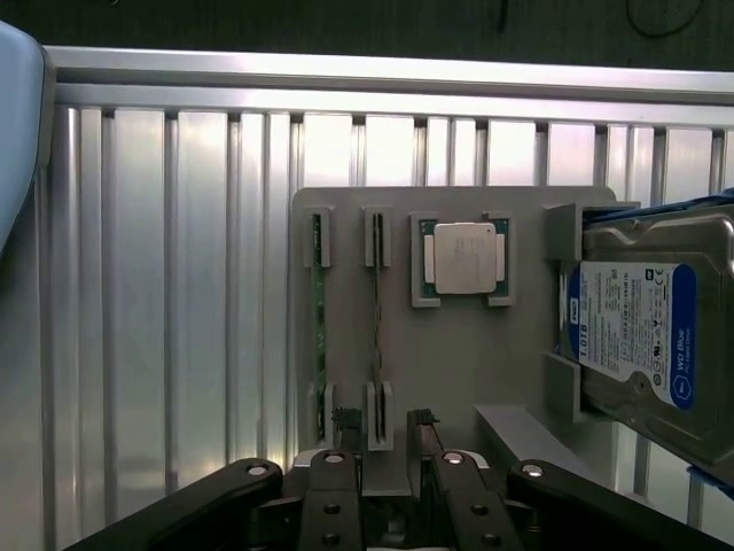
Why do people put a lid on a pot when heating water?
A lid keeps the heat in, so the water boils faster.
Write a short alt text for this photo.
Computer parts in a grey holder beneath a robot gripper.
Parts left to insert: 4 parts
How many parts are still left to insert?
There are 4 parts left to insert.
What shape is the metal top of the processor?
Roughly square
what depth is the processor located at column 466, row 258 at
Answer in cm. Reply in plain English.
The estimated depth of the processor located at column 466, row 258 from the camera is 27.5 cm.
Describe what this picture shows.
A black robot gripper reaches over a grey holder with a processor, two upright thin boards and a hard drive, all on a ridged metal surface.
